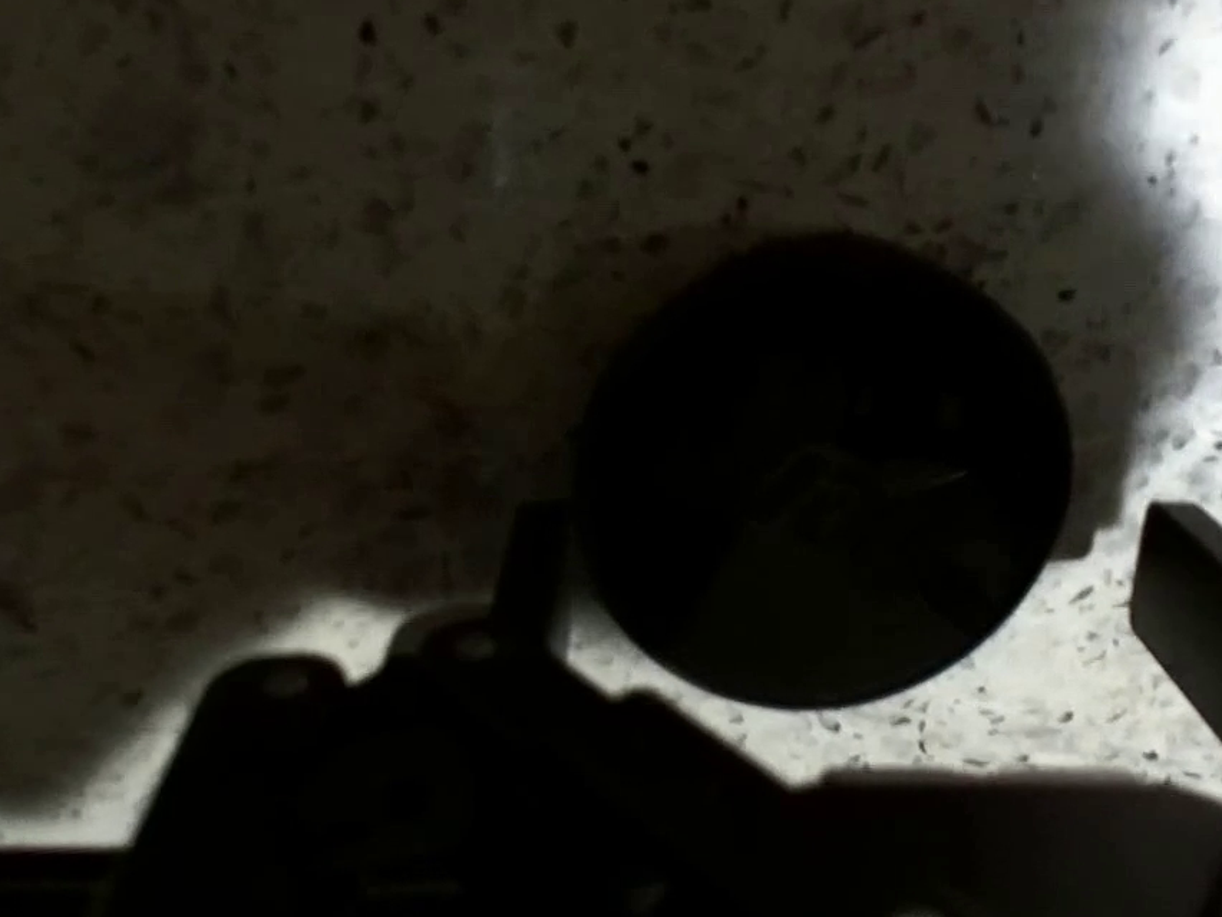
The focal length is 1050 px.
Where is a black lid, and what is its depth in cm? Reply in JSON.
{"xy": [815, 475], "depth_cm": 15.7}
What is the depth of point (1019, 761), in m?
0.193
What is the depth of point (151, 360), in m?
0.154
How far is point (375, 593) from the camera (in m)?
0.171
